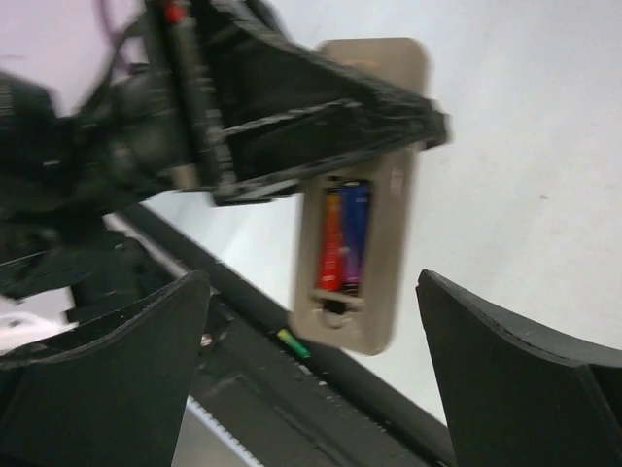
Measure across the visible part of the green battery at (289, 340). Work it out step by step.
Physical size ≈ 4.4 cm
Edge pixels: (279, 330), (306, 357)
Apparent size = √((306 - 279)² + (357 - 330)²) = 38 px
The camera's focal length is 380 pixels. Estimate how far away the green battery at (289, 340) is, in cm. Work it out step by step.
Depth = focal length × physical size / apparent size = 380 × 4.4 / 38 = 44.0 cm
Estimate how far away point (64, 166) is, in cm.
18.9
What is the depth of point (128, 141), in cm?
18.1
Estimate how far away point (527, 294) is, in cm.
37.3
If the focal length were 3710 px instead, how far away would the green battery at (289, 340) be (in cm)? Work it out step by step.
Depth = focal length × physical size / apparent size = 3710 × 4.4 / 38 = 429.6 cm
